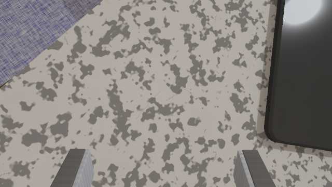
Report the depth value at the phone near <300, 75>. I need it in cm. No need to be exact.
21 cm
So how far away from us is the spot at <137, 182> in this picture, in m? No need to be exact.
0.18 m
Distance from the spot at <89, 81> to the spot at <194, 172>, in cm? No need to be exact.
9 cm
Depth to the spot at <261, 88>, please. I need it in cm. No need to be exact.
21 cm
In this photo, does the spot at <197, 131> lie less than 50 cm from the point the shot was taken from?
yes
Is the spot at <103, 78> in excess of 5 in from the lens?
yes
